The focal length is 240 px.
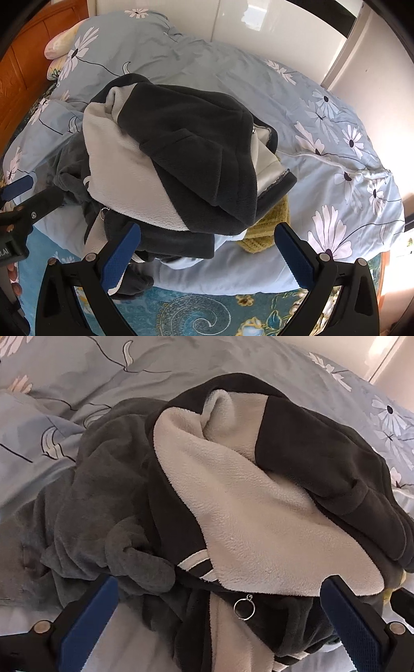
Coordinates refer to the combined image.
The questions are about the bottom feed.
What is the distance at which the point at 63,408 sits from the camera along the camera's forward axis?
315 millimetres

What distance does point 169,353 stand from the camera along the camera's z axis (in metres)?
0.431

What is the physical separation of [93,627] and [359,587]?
6.46 inches

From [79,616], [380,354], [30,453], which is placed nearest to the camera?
[79,616]

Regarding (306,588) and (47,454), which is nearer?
(306,588)

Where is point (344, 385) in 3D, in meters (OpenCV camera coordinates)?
(0.409, -0.352, 0.576)

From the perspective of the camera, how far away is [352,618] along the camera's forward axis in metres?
0.074

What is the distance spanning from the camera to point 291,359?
564 mm

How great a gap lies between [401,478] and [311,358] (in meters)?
0.458

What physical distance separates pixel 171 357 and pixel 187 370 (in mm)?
59

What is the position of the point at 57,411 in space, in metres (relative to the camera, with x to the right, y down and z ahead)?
(-0.238, -0.142, 0.310)

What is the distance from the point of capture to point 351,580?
14.2 cm

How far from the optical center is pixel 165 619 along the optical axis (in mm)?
206

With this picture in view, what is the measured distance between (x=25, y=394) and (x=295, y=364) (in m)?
0.635

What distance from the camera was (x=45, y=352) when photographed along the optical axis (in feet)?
0.969

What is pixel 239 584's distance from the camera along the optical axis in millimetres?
144

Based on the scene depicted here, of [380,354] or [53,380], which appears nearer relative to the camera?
[53,380]
